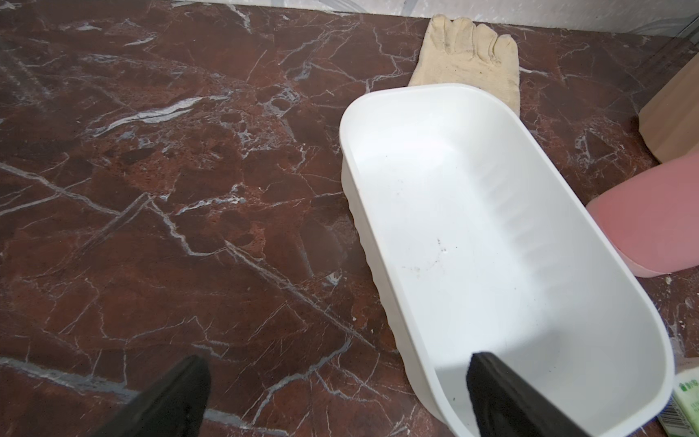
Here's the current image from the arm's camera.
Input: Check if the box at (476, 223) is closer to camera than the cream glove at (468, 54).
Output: Yes.
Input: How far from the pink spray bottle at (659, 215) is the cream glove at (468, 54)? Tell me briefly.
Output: Somewhere around 26.7 centimetres.
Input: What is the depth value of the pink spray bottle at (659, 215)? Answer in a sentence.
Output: I'd say 23.6 centimetres.
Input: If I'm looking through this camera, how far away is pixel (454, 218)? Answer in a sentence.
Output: It's roughly 26.0 centimetres from the lens.
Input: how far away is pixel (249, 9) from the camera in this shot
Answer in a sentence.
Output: It's 35.5 centimetres away.
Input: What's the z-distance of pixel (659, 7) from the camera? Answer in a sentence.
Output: I'd estimate 49.7 centimetres.
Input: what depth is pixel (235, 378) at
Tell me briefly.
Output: Around 18.1 centimetres.
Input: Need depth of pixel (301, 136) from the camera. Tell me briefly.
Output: Looks like 27.8 centimetres.
